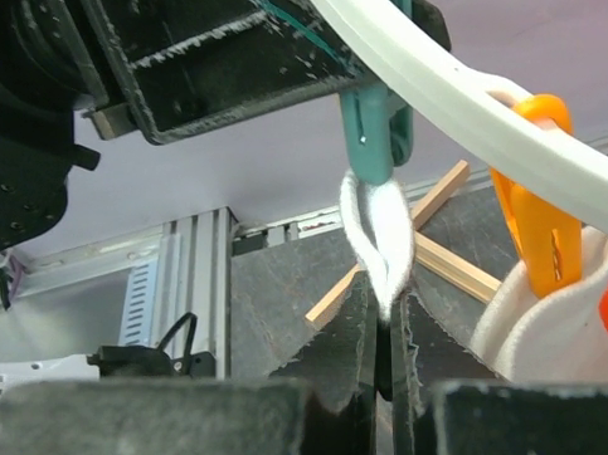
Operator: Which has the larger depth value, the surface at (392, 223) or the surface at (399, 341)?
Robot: the surface at (392, 223)
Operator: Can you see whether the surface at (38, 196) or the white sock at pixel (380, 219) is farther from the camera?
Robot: the surface at (38, 196)
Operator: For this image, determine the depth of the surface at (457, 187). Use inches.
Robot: 25.7 in
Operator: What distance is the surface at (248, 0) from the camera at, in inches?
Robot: 5.7 in
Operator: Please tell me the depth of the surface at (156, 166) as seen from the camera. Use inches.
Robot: 27.6 in
